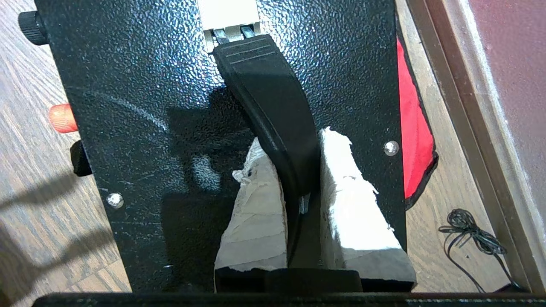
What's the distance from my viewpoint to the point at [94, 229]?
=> I'd estimate 39.9 cm.
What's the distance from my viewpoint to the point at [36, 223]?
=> I'd estimate 38.9 cm.
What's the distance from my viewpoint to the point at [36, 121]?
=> I'd estimate 38.1 cm.
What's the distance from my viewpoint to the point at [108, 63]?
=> I'd estimate 10.9 cm.
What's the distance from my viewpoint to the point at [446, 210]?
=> I'd estimate 48.0 cm.
